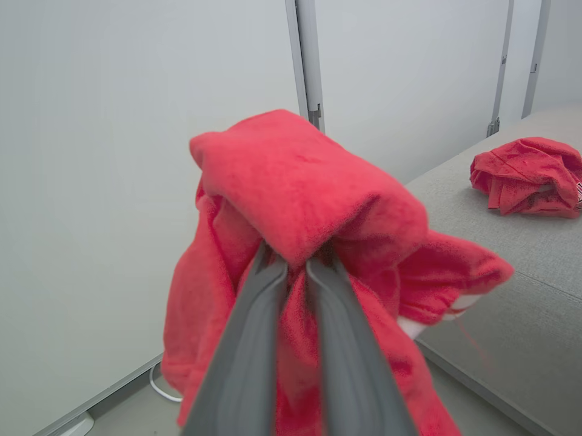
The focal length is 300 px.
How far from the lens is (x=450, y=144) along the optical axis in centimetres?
121.1

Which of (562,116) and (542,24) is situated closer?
(562,116)

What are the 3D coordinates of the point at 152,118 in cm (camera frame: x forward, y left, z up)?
(53.0, 24.5, 17.7)

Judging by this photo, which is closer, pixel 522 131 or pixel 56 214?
pixel 56 214

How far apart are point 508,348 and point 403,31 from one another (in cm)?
84.6

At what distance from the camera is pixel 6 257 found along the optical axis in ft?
1.547

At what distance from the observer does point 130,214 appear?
0.562m

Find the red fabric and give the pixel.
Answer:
(304, 188)

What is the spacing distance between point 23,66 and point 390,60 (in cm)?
82.9

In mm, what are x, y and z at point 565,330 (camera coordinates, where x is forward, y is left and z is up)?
(336, -331, -137)

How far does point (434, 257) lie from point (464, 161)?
678 mm

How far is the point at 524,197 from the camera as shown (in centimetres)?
40.9

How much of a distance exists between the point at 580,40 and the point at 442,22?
575 mm

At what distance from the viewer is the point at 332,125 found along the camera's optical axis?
78.9 centimetres

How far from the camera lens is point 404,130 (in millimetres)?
987

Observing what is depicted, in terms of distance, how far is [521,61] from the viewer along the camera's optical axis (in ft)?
3.890

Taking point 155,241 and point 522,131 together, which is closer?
point 155,241

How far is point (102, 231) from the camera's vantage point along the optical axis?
0.543m
